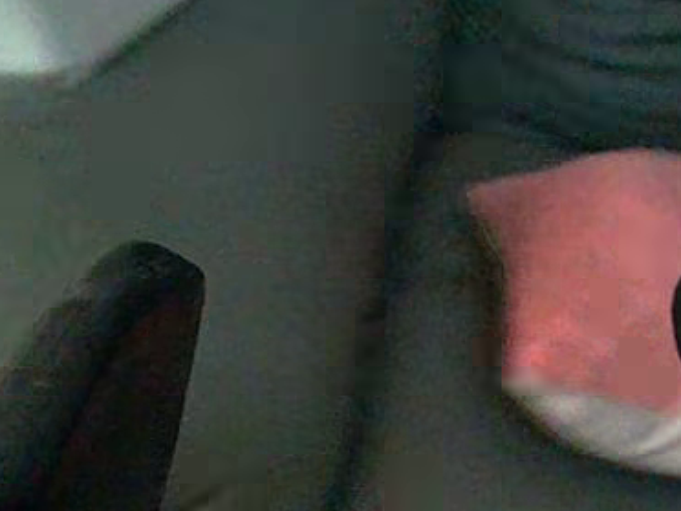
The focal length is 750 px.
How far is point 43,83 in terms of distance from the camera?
1.049 ft

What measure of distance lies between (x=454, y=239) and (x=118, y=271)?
0.366 m

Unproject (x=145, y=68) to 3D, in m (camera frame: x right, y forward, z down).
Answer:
(-0.088, 0.343, -0.085)

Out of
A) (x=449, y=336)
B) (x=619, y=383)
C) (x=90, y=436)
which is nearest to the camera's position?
(x=90, y=436)

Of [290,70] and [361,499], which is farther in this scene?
[290,70]

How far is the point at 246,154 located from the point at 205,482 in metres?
0.140

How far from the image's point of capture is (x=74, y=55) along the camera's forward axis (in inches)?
12.88

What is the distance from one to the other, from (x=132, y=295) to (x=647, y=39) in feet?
1.987

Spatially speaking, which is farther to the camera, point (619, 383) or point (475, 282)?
point (475, 282)

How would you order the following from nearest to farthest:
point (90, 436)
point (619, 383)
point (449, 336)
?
point (90, 436), point (619, 383), point (449, 336)

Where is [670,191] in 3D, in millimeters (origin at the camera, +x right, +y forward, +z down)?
(158, 346, -31)

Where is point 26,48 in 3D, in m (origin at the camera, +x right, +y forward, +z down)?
(-0.130, 0.318, -0.086)

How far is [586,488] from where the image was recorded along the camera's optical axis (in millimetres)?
275

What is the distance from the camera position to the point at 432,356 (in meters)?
0.339

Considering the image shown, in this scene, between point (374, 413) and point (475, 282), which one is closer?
point (374, 413)

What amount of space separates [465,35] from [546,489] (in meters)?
0.462

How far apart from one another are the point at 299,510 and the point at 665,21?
19.92 inches

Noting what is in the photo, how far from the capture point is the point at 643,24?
58.7 centimetres

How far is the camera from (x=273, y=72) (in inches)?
14.81

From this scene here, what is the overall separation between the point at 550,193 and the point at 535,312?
91mm

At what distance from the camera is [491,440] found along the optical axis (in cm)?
29.7

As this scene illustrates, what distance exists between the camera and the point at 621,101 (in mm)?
615

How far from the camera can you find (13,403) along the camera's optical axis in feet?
0.213
